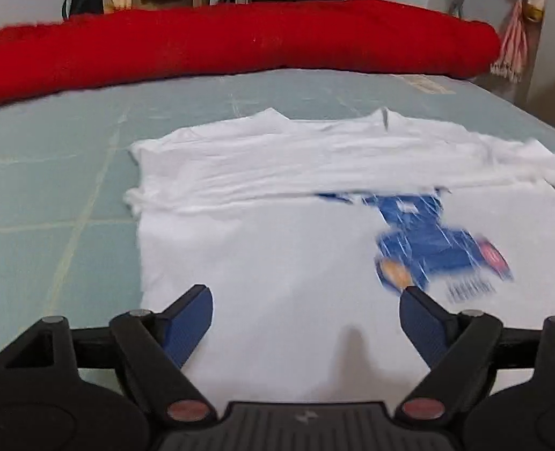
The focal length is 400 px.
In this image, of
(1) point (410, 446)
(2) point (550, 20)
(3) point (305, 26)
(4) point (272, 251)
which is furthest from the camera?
(2) point (550, 20)

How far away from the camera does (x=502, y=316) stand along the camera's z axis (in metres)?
0.220

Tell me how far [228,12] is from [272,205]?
60.5 cm

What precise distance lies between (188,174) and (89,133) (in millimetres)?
209

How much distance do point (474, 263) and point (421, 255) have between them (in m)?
0.041

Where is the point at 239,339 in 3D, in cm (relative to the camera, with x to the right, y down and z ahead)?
(-2.1, 6.1, 20.9)

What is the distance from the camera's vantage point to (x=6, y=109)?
0.566 metres

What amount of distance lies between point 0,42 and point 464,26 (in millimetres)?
1084

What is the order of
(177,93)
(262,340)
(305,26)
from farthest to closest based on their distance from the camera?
(305,26), (177,93), (262,340)

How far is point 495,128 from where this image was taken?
1.845 feet

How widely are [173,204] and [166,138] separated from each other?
14.7 centimetres

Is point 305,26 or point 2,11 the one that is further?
point 2,11

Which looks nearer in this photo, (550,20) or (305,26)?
(305,26)

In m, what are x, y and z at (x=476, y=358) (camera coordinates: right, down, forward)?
(0.042, 0.029, 0.075)

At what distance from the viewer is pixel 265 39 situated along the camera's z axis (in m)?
0.695

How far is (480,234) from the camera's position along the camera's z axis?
0.292 m

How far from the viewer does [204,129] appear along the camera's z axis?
1.436ft

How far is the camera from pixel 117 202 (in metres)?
0.321

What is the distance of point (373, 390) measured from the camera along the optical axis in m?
0.183

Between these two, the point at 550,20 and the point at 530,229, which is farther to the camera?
the point at 550,20

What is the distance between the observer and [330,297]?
0.236 m

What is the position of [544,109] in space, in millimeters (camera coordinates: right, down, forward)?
(1298, -551, 1581)

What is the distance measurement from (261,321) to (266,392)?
0.151 ft
